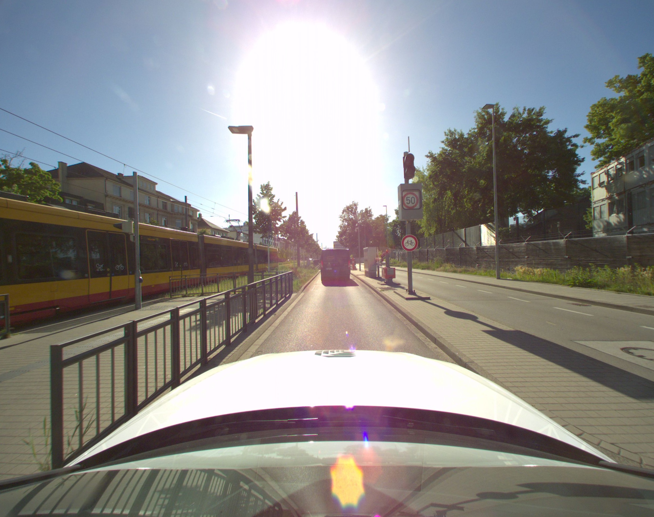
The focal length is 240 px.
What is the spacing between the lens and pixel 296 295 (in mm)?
9539

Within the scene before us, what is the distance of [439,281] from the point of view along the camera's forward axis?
48.8 ft

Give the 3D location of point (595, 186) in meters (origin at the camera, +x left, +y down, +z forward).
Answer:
(-24.85, -6.53, 23.02)

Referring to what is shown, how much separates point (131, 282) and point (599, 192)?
35428mm

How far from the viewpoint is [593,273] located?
1067 cm

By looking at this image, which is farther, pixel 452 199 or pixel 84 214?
pixel 452 199

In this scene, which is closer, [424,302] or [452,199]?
[424,302]

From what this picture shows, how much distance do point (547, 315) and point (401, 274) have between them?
14.2 meters

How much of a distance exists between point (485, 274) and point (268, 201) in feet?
48.8

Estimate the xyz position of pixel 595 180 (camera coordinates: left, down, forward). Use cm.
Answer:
(-2487, -708, 2306)

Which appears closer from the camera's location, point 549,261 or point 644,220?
point 549,261

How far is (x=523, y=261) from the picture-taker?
48.9ft

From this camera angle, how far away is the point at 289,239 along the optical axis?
23924 mm

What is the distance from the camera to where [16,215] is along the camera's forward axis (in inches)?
240

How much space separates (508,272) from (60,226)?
835 inches

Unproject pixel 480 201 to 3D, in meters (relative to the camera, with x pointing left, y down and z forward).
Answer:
(-14.70, -5.43, 24.15)

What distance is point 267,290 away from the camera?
6653mm

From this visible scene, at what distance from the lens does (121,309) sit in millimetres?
7901

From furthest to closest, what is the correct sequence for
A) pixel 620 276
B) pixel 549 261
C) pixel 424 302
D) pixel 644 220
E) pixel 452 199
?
1. pixel 452 199
2. pixel 644 220
3. pixel 549 261
4. pixel 620 276
5. pixel 424 302

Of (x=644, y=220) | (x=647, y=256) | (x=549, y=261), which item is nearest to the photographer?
(x=647, y=256)

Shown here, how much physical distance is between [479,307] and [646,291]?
623cm

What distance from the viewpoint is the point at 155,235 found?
11.1m

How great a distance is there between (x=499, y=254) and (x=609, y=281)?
287 inches
